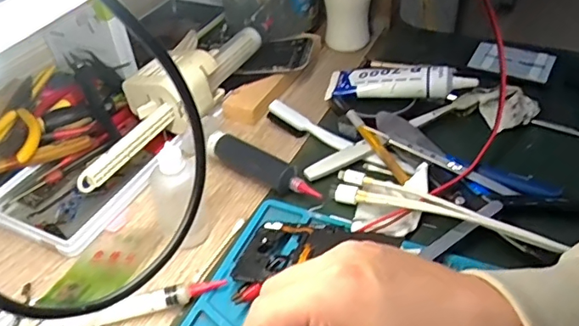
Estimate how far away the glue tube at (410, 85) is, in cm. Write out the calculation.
Opposite edges: (328, 83), (479, 81)
Physical span ≈ 14.4 cm
Span in pixels = √((479 - 328)² + (83 - 81)²) = 151 px
Focal length ≈ 520 px
Depth = focal length · physical span / span in pixels = 520 · 14.4 / 151 = 49.6 cm
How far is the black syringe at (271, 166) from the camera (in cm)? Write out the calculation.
Opposite edges: (207, 139), (323, 197)
Physical span ≈ 10.7 cm
Span in pixels = √((323 - 207)² + (197 - 139)²) = 130 px
Depth = focal length · physical span / span in pixels = 520 · 10.7 / 130 = 42.8 cm
